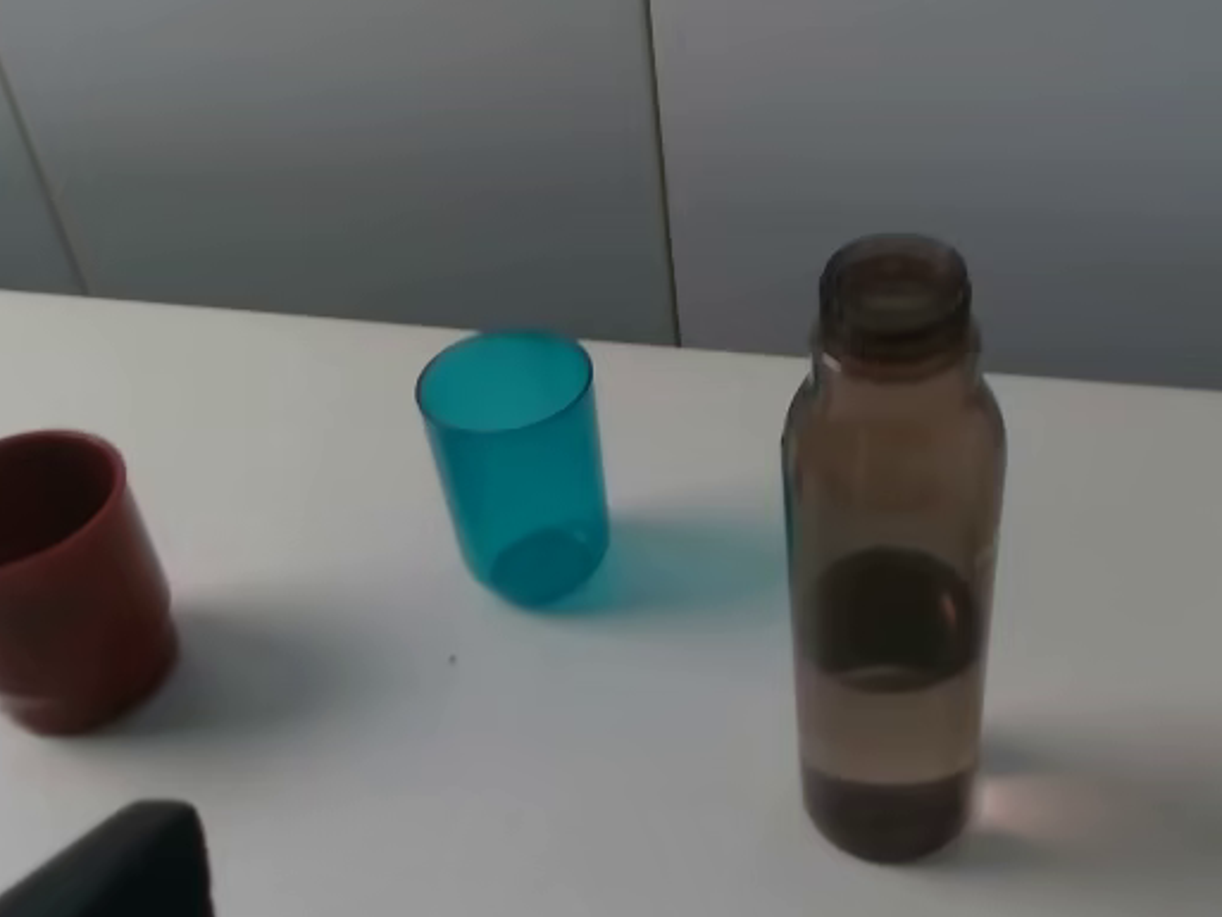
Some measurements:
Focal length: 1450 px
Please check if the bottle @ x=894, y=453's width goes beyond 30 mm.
yes
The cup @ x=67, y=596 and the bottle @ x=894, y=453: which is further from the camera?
the cup
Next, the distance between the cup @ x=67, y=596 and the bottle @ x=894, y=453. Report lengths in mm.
318 mm
